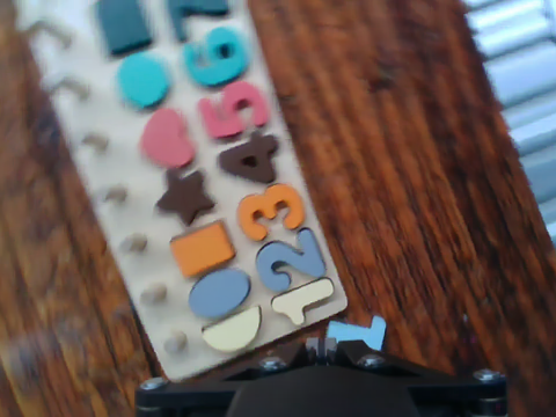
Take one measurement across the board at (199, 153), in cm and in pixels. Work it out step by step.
Real span ≈ 13.8 cm
Edges: (89, 194), (283, 123)
Apparent span = √((283 - 89)² + (194 - 123)²) = 207 px
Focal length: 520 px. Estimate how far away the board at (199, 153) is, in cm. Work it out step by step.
Distance = focal length · real span / apparent span = 520 · 13.8 / 207 = 34.7 cm
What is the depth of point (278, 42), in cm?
38.4
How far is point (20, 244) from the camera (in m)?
0.381
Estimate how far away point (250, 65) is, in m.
0.374
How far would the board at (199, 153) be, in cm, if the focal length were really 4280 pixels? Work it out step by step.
Distance = focal length · real span / apparent span = 4280 · 13.8 / 207 = 285.3 cm
